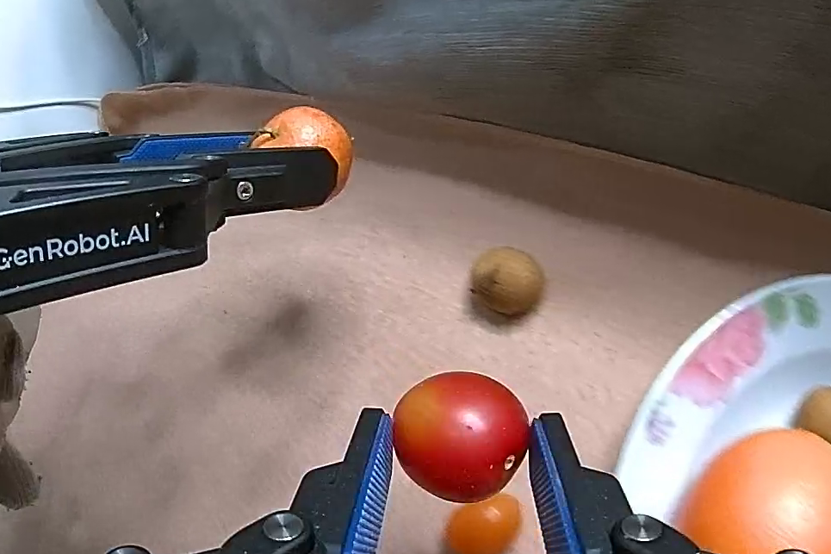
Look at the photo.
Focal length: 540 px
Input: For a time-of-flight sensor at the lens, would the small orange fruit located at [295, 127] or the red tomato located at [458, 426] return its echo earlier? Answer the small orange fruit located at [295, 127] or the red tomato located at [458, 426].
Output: The red tomato
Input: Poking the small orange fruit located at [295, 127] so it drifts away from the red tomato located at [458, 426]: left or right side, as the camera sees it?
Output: Right
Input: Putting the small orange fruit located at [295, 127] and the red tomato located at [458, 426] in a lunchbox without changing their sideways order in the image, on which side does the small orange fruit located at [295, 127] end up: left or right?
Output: Left
